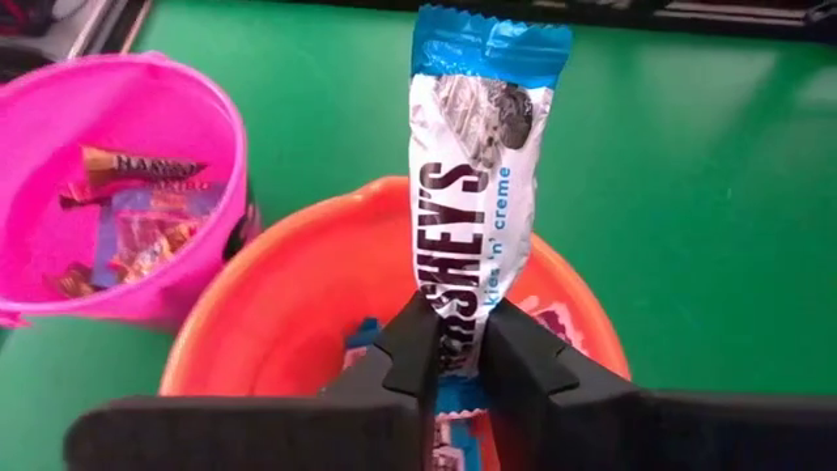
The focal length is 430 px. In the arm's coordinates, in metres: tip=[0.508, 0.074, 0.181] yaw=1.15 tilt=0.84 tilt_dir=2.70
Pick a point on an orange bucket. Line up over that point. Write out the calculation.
Orange bucket: pixel (262, 326)
Spot straight below the gripper: (460, 312)
Gap right in the picture ≈ -0.078 m
Gap up in the picture ≈ 0.018 m, after correcting for the viewing angle (in raw pixels, the point is below the landing spot)
Picture right, in the arm's axes = (cos(yaw), sin(yaw)) = (cos(1.15), sin(1.15)) = (0.408, 0.913)
Picture up, in the arm's axes = (-sin(yaw), cos(yaw)) = (-0.913, 0.408)
Move = gap right · picture right + gap up · picture up = -0.078 · (0.408, 0.913) + 0.018 · (-0.913, 0.408) = (-0.048, -0.064) m
Goal = tip + move = (0.508, 0.074) + (-0.048, -0.064) = (0.460, 0.010) m
Distance to move = √((-0.048)² + (-0.064)²) = 0.080 m
Lined up before the move (within 0.02 m)? 0.080 ≥ 0.02, so no
